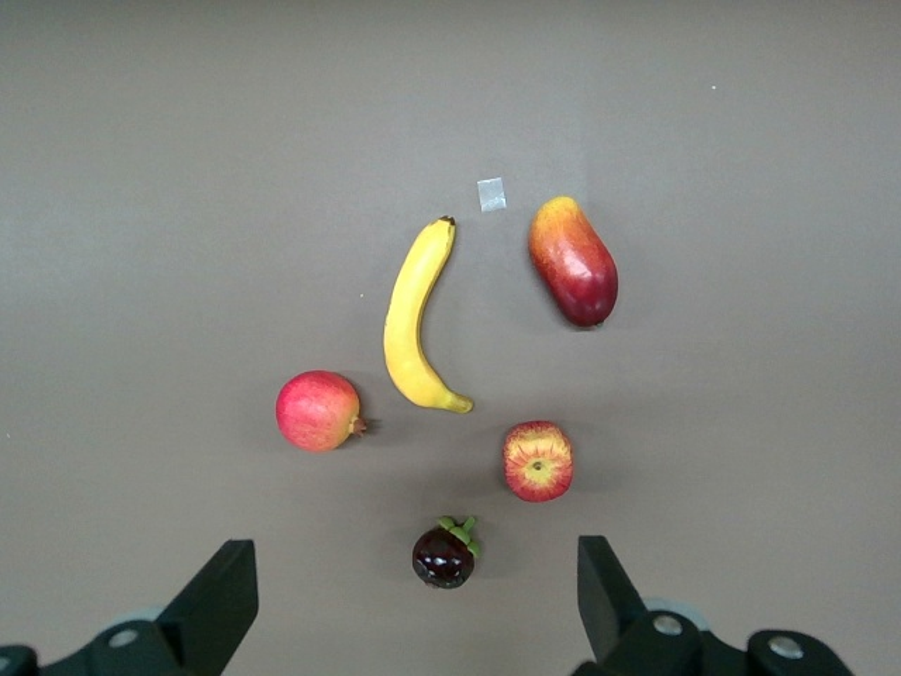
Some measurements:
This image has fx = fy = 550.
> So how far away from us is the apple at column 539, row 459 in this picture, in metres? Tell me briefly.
I'd estimate 0.490 meters.
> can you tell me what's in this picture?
several pieces of fruit or fruit-like items, including a banana, are spread out on a plain grey surface with two dark gripper fingers at the bottom edge.
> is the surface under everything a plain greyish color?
yes, it's a plain grey surface.
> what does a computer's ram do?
it temporarily holds the data and programs the computer is using so they can be reached quickly.
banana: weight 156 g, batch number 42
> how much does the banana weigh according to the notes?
156 g
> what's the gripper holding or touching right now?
nothing, the gripper is open and empty.
